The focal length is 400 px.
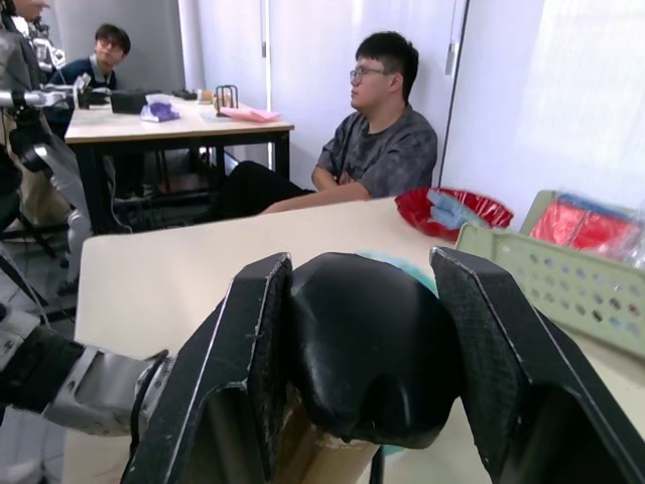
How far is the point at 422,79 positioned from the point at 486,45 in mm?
249

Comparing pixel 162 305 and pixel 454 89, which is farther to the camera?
pixel 454 89

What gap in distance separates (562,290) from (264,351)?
20.51 inches

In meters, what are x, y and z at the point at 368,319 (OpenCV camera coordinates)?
(0.009, 0.015, 0.075)

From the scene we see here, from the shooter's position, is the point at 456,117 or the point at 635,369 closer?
the point at 635,369

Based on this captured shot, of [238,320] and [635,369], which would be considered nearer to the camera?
[238,320]

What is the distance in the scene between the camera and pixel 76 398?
298 mm

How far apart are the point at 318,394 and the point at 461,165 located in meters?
0.981

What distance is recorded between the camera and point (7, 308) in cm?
29.4

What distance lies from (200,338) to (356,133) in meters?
1.309

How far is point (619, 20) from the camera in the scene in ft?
2.111

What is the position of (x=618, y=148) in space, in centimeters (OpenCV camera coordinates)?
(51.1, -15.4, 65.9)

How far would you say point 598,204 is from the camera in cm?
60.4

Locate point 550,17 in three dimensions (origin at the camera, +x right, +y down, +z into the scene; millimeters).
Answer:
(442, -424, 739)

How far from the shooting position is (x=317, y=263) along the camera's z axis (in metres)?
0.088

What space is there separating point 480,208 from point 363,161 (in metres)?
0.507

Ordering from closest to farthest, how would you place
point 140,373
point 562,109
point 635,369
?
point 140,373
point 635,369
point 562,109

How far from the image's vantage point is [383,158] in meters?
1.139

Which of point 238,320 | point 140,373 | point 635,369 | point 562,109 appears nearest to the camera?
point 238,320

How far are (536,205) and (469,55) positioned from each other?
432 millimetres

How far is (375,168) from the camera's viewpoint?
1142mm

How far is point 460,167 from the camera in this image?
3.165ft

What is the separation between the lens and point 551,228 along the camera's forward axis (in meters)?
0.637
